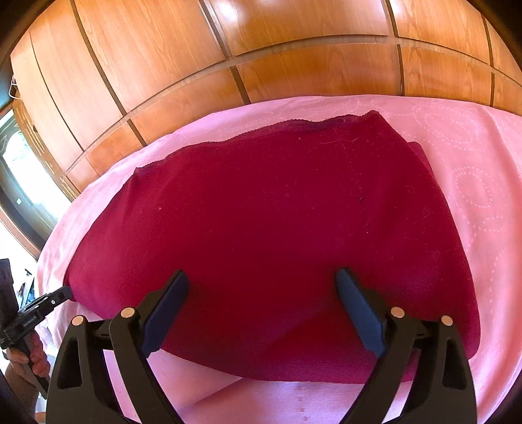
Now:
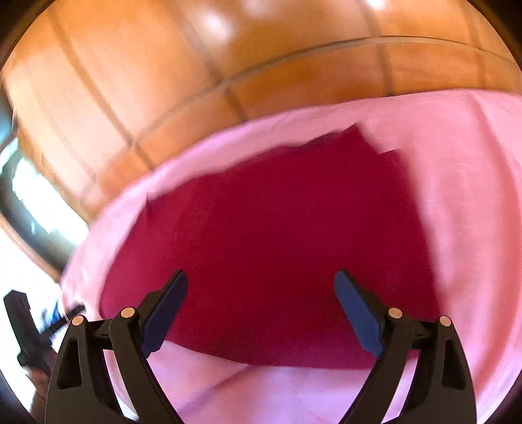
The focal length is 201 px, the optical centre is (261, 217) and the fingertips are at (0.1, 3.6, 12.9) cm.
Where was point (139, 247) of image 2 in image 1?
[118, 223]
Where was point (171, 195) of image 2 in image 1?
[160, 167]
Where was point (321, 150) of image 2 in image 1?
[338, 131]
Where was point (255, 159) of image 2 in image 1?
[260, 134]
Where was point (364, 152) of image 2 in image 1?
[384, 138]
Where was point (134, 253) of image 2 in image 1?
[113, 229]
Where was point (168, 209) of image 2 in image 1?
[154, 183]
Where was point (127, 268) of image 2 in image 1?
[104, 246]
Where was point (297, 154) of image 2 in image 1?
[310, 131]
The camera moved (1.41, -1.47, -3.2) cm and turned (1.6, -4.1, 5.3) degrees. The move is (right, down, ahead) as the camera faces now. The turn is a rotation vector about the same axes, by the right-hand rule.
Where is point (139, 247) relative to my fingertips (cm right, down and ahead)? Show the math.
Match in image 1: (118, 223)
Lens distortion: too large to triangulate
Depth ≈ 28.1 cm
Right of the camera ≈ -19.8 cm
Down from the camera ≈ 5.0 cm
Offset = (right, down, depth) - fingertips = (-19.8, 5.0, 28.1) - (0.1, 3.6, 12.9) = (-19.9, 1.4, 15.2) cm
Between the fingers? no
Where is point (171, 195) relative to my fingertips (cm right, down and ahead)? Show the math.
Match in image 1: (160, 167)
Lens distortion: too large to triangulate
Depth ≈ 32.9 cm
Right of the camera ≈ -15.9 cm
Down from the camera ≈ -3.9 cm
Offset = (right, down, depth) - fingertips = (-15.9, -3.9, 32.9) - (0.1, 3.6, 12.9) = (-16.0, -7.5, 20.0) cm
Between the fingers? no
